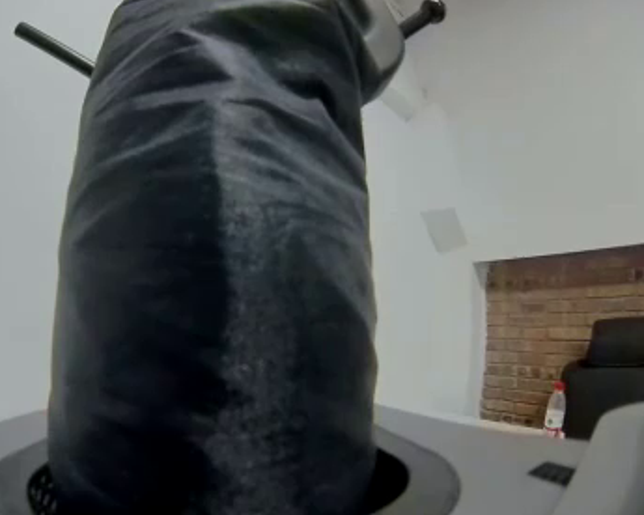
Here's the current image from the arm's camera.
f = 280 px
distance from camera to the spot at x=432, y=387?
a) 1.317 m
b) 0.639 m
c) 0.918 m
a

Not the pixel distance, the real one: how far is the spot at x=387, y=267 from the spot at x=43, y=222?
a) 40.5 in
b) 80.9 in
a

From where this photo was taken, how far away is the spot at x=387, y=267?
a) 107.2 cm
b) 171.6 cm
a

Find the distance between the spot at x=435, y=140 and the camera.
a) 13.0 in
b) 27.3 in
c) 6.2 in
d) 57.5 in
d

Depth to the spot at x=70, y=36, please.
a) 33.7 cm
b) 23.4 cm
a

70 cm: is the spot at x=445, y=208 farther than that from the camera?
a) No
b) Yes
b

